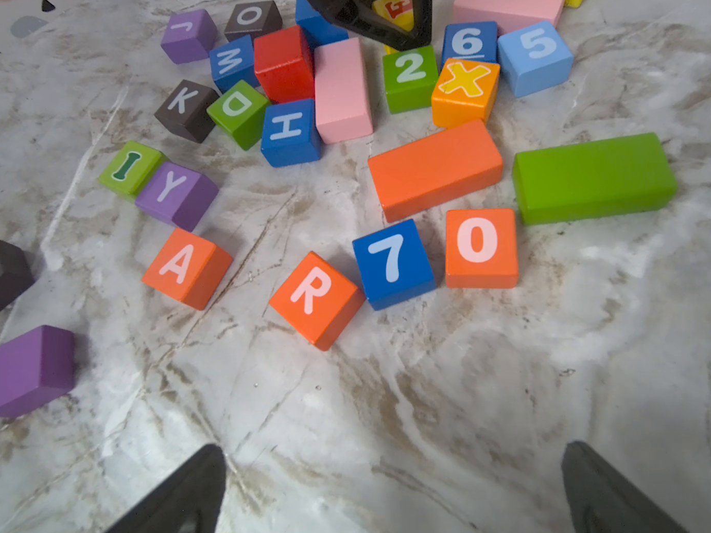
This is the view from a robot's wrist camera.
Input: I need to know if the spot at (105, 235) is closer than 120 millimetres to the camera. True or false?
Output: False.
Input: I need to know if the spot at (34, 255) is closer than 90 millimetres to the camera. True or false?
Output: False.
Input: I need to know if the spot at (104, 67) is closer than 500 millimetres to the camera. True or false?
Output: True.
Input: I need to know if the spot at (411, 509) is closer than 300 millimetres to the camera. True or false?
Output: True.
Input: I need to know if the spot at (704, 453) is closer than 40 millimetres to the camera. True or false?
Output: False.
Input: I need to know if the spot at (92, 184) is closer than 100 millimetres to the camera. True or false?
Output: False.
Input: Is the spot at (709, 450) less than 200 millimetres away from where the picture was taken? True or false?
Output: True.
